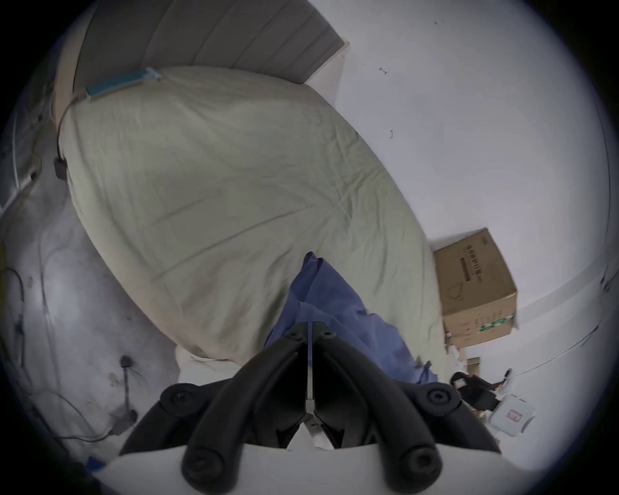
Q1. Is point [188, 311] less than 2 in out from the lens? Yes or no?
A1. No

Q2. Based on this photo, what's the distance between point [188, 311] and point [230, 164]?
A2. 7.7 in

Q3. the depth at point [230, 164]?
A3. 8.9 in

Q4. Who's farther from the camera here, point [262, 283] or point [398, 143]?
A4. Point [398, 143]

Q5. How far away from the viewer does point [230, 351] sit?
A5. 5.6 in

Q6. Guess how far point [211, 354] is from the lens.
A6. 5.4 in

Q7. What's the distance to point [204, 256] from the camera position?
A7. 6.3 in

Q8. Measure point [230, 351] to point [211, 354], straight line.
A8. 0.7 in

